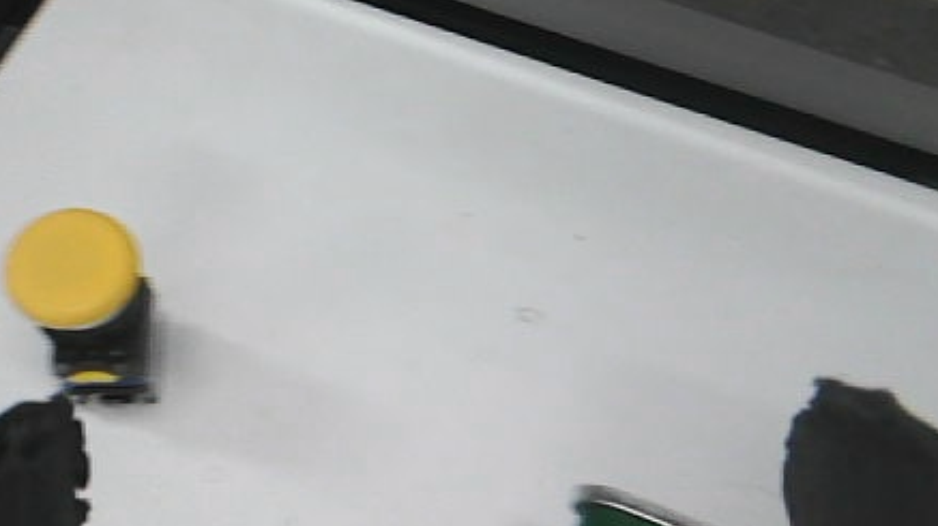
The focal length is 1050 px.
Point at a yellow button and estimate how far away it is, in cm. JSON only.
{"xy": [76, 258], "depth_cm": 30.6}
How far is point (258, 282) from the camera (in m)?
0.391
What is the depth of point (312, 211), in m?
0.408
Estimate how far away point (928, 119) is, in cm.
41.5
